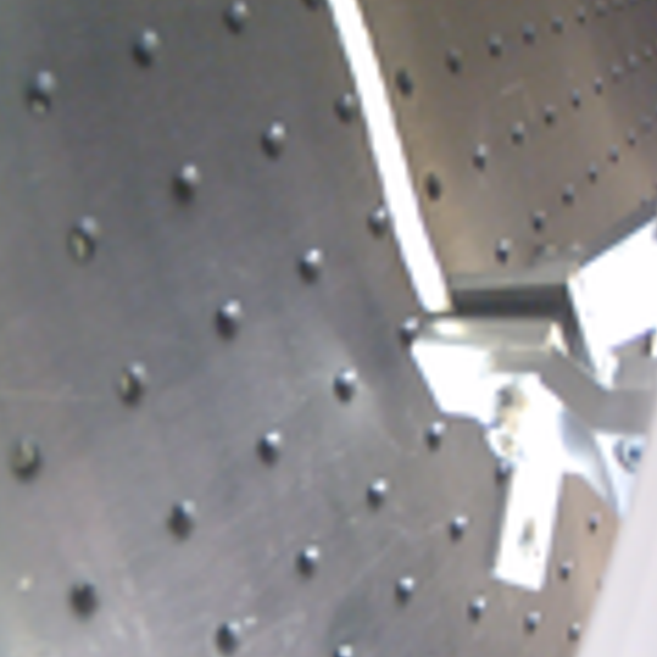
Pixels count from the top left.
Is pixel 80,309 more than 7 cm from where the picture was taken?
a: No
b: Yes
b: Yes
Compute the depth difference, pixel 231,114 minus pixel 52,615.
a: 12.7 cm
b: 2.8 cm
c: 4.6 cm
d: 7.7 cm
b: 2.8 cm
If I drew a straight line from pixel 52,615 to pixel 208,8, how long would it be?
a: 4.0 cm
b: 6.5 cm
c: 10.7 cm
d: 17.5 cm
c: 10.7 cm
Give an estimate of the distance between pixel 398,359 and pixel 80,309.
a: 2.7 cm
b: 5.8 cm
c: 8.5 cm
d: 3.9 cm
c: 8.5 cm
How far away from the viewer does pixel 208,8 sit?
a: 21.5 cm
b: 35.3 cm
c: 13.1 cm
c: 13.1 cm
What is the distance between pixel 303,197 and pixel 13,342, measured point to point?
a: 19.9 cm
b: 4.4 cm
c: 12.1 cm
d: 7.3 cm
d: 7.3 cm
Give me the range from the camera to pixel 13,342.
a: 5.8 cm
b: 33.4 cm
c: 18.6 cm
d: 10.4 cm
d: 10.4 cm
